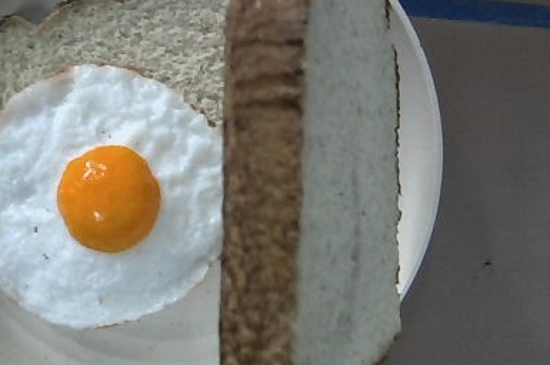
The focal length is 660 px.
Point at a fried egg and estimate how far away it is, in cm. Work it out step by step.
Pixel: (96, 184)
Endpoints: (97, 66), (97, 325)
Size in the image = 325 - 66 = 259 px
True size ≈ 9.1 cm
Distance = focal length × true size / size in the image = 660 × 9.1 / 259 = 23.2 cm
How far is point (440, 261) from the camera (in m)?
0.287
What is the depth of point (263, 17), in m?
0.123
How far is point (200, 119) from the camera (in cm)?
23.7
